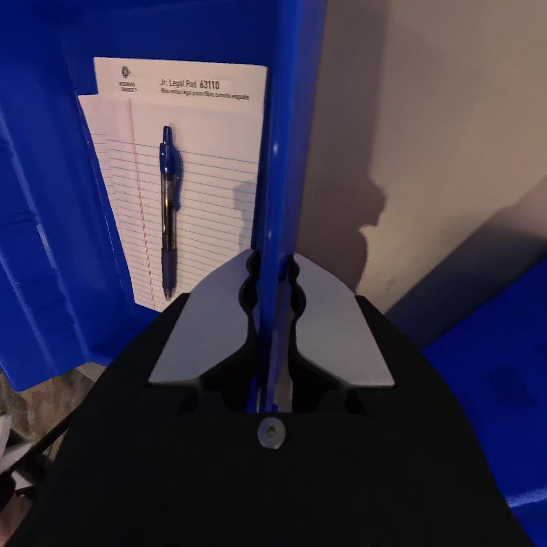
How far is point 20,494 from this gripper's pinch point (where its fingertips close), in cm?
32.3

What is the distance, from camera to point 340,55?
124 millimetres

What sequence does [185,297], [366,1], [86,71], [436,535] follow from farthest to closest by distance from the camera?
[86,71], [366,1], [185,297], [436,535]

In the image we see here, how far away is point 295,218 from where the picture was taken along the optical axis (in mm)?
135

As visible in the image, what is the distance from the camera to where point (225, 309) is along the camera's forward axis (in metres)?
0.085

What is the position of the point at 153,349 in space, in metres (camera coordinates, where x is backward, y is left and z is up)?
(-0.070, 0.036, -0.023)

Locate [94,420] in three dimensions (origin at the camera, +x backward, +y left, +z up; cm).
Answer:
(-5.3, 4.2, -3.4)

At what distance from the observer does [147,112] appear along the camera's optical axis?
0.165m

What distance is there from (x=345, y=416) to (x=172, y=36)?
0.703 feet

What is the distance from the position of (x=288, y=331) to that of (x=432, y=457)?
0.165 metres

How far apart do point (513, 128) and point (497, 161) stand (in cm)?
1.5

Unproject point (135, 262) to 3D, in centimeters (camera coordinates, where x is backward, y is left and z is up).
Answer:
(-22.7, 13.7, 1.1)

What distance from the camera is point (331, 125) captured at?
13.8cm

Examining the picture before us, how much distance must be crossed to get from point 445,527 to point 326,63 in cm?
18.2

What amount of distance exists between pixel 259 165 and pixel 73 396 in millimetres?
2795

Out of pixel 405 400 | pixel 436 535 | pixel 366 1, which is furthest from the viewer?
pixel 366 1

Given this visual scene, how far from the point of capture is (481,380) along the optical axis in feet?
0.375

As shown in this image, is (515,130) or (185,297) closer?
(185,297)

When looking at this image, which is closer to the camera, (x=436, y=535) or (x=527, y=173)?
(x=436, y=535)

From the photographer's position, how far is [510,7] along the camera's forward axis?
101mm

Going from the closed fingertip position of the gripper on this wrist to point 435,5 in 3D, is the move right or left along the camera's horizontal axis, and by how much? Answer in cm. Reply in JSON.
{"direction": "right", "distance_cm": 7.6}

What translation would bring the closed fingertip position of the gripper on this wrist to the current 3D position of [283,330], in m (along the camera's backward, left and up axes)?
(-0.021, -0.007, -0.051)

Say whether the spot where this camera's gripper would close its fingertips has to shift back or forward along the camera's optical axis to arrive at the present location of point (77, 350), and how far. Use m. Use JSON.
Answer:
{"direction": "forward", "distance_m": 0.077}

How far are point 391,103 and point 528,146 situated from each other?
71 mm

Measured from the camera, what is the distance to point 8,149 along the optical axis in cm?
15.5

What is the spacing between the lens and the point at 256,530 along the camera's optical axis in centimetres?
3.7

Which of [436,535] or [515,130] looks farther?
[515,130]
